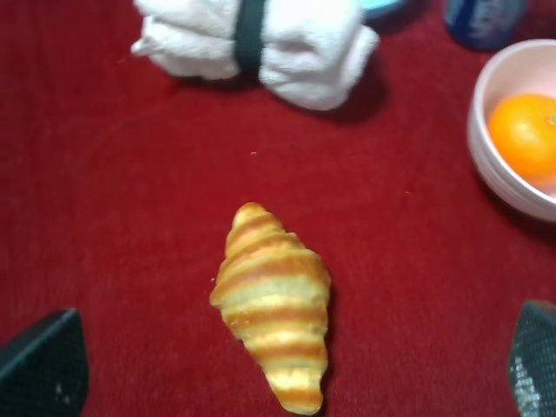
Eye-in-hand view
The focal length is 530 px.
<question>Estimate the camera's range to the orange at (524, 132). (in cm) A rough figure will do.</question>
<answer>42 centimeters</answer>
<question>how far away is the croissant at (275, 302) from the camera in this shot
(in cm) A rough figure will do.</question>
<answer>36 centimeters</answer>
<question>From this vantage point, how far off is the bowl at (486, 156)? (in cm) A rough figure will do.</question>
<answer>40 centimeters</answer>
